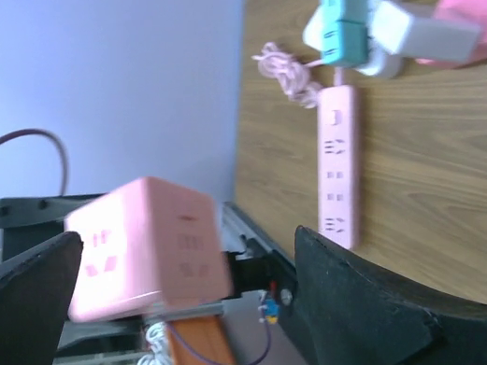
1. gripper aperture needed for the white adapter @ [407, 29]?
Roughly 3.5 centimeters.
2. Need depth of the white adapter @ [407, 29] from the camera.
Roughly 26.0 centimeters.
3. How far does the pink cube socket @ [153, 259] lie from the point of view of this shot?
Roughly 16.0 centimeters.
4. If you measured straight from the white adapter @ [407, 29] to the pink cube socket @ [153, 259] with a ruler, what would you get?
Roughly 24.2 centimeters.
